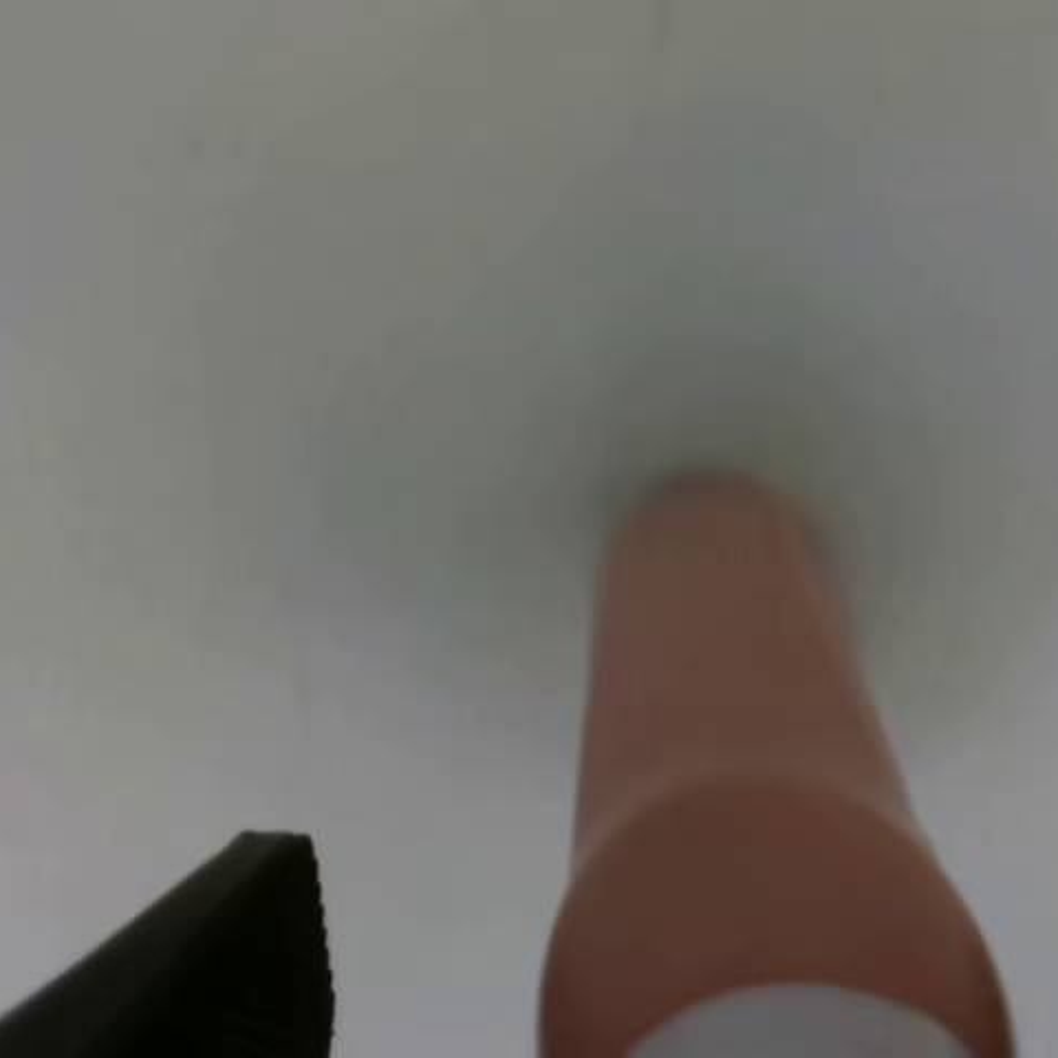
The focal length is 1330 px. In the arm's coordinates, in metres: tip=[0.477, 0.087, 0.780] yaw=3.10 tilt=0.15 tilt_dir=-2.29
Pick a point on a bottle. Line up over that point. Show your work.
Bottle: pixel (757, 814)
Spot straight below the gripper: (700, 664)
Gap right in the image ≈ -0.003 m
Gap up in the image ≈ 0.020 m (measured parallel to the ground, though from here the point appears below the landing spot)
Image right, in the arm's axes = (cos(yaw), sin(yaw)) = (cos(3.10), sin(3.10)) = (-0.999, 0.042)
Image up, in the arm's axes = (-sin(yaw), cos(yaw)) = (-0.042, -0.999)
Move = gap right · image right + gap up · image up = -0.003 · (-0.999, 0.042) + 0.020 · (-0.042, -0.999) = (0.002, -0.020) m
Goal = tip + move = (0.477, 0.087) + (0.002, -0.020) = (0.479, 0.067) m
Length of the move = √(0.002² + (-0.020)²) = 0.02010 m
Lined up to begin with (within 0.02 m)? 0.02010 ≥ 0.02, so no
